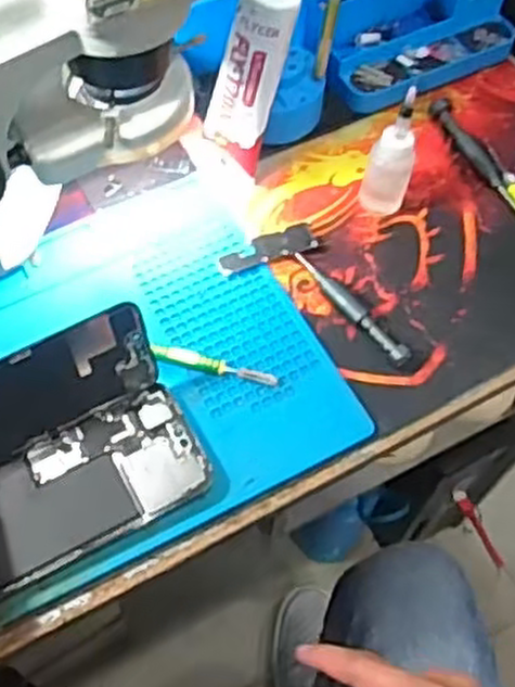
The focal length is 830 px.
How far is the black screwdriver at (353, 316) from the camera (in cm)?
54.7
